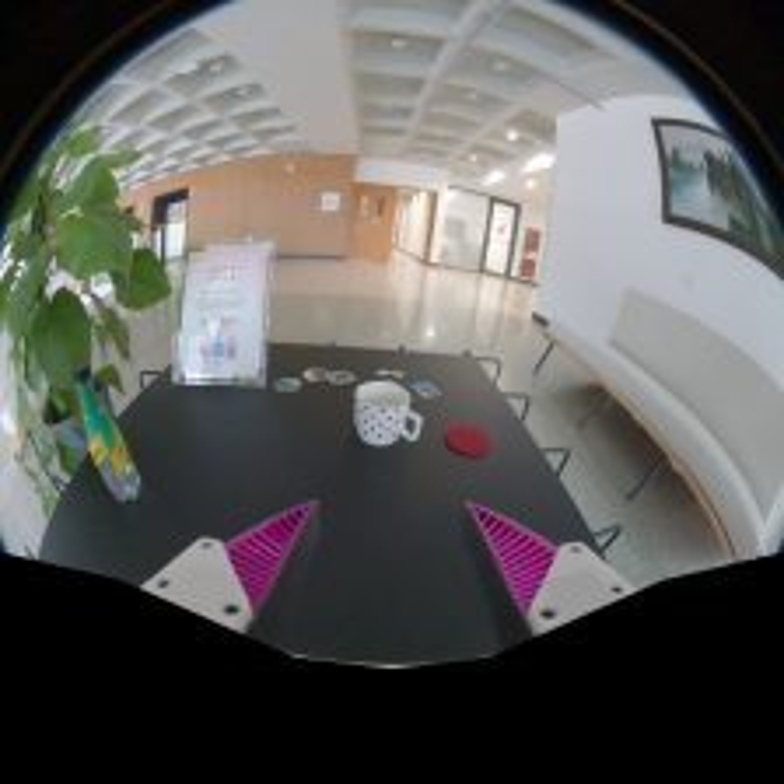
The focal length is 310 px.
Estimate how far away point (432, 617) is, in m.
0.26
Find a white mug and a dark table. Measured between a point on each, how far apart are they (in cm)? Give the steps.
White mug: at (383, 418), depth ≈ 49.0 cm
Dark table: at (351, 526), depth ≈ 36.5 cm
Gap in the image plane ≈ 13.6 cm
Depth gap = 49.0 - 36.5 = 12.5 cm
Straight-line distance = sqrt(gap in the image plane^2 + depth gap^2) = sqrt(13.6^2 + 12.5^2) = 18.5 cm
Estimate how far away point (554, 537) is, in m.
0.37
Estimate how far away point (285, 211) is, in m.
6.28
